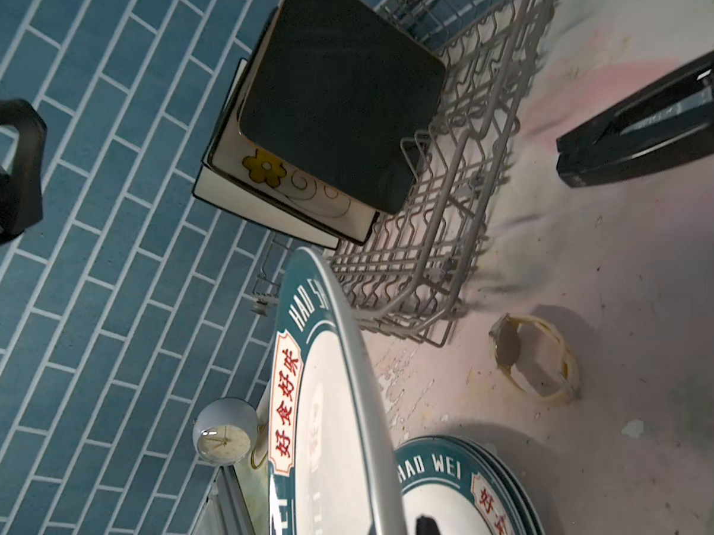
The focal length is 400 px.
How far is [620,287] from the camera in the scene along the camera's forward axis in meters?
0.239

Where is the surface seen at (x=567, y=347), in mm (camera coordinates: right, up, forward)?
(135, -48, 240)

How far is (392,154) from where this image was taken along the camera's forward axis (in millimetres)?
491

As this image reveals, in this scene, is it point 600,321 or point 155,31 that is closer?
point 600,321

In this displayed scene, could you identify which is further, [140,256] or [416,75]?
[140,256]

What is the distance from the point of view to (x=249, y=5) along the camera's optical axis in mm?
686

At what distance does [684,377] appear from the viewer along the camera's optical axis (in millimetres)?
190

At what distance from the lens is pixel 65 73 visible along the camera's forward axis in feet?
1.952

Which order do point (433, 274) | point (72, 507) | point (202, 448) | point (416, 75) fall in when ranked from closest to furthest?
point (433, 274), point (416, 75), point (202, 448), point (72, 507)

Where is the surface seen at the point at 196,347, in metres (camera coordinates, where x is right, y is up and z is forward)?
(-0.264, -0.130, 0.693)

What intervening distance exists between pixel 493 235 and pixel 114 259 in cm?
55.6

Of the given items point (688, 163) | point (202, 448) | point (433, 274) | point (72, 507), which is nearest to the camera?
point (688, 163)

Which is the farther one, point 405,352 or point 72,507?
point 72,507

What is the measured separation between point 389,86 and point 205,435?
49.1 cm

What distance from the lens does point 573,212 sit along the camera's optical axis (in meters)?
0.295

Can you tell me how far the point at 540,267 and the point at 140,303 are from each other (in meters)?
0.595

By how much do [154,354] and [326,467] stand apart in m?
0.583

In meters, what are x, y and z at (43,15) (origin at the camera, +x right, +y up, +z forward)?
(-0.394, 0.295, 0.583)

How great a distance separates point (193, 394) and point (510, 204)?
592mm

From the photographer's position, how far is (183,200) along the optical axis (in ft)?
2.204

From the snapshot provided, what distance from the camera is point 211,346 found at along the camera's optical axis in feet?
2.303

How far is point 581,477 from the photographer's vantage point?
8.32 inches

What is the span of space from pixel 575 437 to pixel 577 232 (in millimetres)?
137
